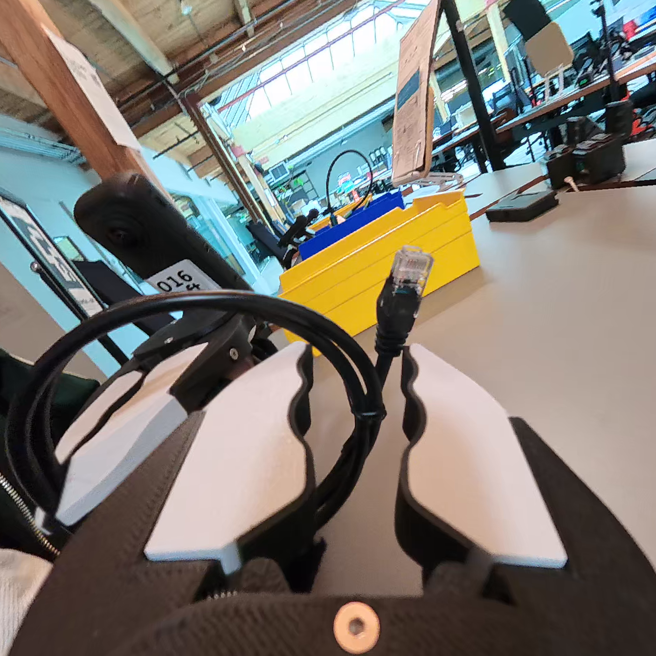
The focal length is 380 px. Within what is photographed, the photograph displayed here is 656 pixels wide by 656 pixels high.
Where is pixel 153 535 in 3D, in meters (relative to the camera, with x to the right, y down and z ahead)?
(-0.030, 0.037, 0.065)

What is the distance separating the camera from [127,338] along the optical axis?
4089mm

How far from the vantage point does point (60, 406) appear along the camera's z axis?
394mm

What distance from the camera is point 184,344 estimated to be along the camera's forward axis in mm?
216

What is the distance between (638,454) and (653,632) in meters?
0.165

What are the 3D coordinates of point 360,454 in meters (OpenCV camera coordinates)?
(0.013, 0.048, 0.136)

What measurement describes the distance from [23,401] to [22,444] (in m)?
0.016

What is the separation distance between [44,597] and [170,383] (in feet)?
0.390

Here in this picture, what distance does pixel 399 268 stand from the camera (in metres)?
0.116

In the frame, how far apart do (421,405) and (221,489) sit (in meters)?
0.052

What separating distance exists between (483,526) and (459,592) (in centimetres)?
1.4

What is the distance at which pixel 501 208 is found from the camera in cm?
63.9

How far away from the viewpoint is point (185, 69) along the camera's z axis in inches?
214.22

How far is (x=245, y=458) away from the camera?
0.263ft

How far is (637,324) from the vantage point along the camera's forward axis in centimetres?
25.1

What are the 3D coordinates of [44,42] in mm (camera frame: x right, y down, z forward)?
(-1068, -1073, 1680)

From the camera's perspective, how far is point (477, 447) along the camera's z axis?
0.080 meters
